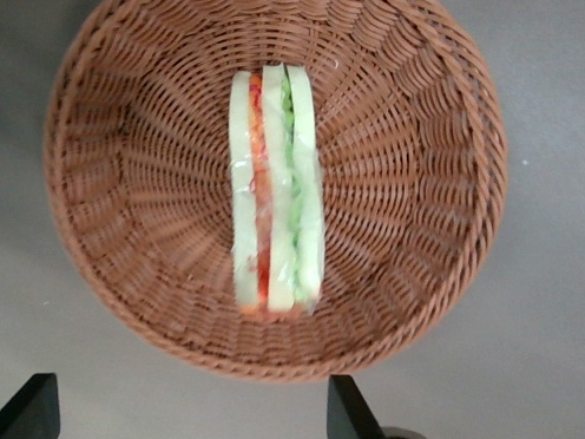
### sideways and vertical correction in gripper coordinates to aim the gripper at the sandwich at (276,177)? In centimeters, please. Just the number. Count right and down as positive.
(4, -7)

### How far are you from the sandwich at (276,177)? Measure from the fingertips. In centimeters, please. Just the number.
13

